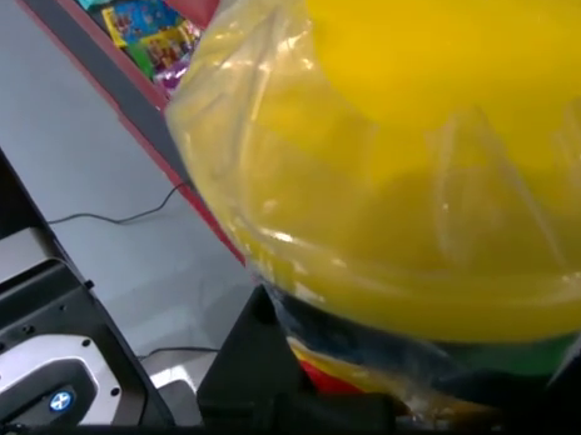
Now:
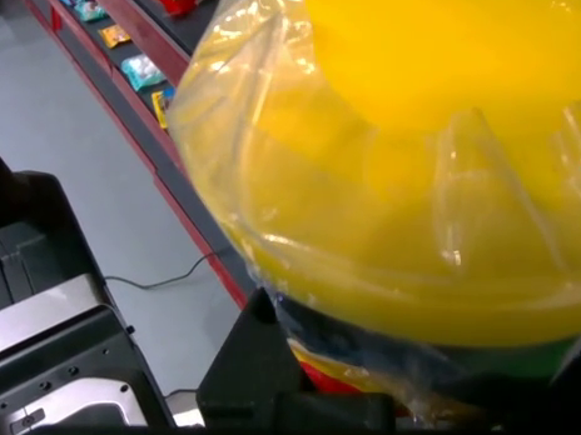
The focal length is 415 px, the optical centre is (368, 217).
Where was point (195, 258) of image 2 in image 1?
[167, 190]
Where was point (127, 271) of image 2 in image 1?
[97, 207]
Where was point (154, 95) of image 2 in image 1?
[105, 12]
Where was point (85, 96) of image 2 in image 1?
[33, 34]
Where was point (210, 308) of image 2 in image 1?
[186, 237]
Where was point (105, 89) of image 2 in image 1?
[55, 24]
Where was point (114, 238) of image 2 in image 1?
[82, 176]
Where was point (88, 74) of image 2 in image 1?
[33, 9]
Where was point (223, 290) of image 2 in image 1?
[197, 220]
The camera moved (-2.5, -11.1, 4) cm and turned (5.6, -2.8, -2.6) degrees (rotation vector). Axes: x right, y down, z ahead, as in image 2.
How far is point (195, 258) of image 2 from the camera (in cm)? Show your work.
In image 1: (167, 190)
Lens distortion: small
Without the rotation = (167, 190) rotated by (-5.6, 2.8, 2.6) degrees = (192, 222)
Disparity in y = 222 - 258 = -36 px
Pixels from centre = 222 - 217 = 5 px
Depth = (focal length * move down - pixels from centre * move ahead) / disparity = (415 * (-11.1) - 5 * 4) / (-36) = (-4606.5 - 20) / (-36) = -4626.5 / (-36) = 128.5 cm
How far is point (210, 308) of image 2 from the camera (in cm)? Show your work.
In image 1: (186, 237)
Lens distortion: small
Without the rotation = (186, 237) rotated by (-5.6, 2.8, 2.6) degrees = (207, 269)
Disparity in y = 269 - 308 = -39 px
Pixels from centre = 269 - 217 = 52 px
Depth = (focal length * move down - pixels from centre * move ahead) / disparity = (415 * (-11.1) - 52 * 4) / (-39) = (-4606.5 - 208) / (-39) = -4814.5 / (-39) = 123.4 cm
